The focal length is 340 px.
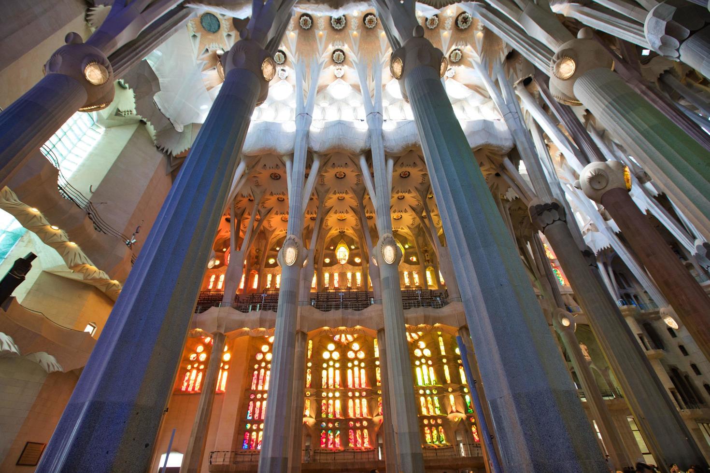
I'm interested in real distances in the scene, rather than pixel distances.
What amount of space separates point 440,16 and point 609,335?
630 inches

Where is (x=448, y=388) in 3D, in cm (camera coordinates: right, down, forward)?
(516, 837, 1877)

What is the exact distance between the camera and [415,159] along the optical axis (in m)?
18.2

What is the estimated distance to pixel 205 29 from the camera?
1580 centimetres

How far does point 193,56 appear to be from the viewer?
52.3ft

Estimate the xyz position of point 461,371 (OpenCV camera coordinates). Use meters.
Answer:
(6.06, 7.75, 19.53)

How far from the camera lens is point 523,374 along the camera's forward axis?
2.91 metres

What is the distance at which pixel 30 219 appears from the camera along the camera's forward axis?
9836mm

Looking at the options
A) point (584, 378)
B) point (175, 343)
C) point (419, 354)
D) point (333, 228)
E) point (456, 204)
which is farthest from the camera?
point (333, 228)

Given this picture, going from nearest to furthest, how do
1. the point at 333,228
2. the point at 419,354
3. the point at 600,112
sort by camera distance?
the point at 600,112 → the point at 419,354 → the point at 333,228

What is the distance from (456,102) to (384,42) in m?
5.18

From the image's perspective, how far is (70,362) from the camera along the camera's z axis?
11.1m

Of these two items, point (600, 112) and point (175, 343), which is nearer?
point (175, 343)

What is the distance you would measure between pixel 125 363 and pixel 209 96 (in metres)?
16.8

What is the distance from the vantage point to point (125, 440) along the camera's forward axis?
2.63 m

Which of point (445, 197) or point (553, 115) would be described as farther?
point (553, 115)

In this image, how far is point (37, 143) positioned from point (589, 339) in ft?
94.0

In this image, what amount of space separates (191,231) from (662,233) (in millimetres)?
25564

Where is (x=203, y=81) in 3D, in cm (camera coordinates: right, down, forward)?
(-733, -747, 1648)

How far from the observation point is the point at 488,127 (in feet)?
55.0

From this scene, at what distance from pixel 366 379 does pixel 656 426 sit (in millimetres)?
13277

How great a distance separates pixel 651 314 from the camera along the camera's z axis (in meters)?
21.6
